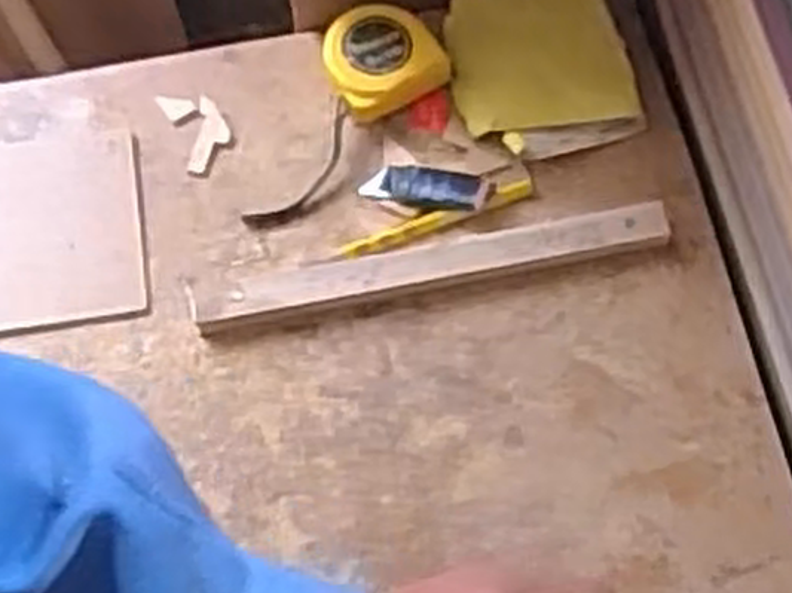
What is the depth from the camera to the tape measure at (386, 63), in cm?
61.4
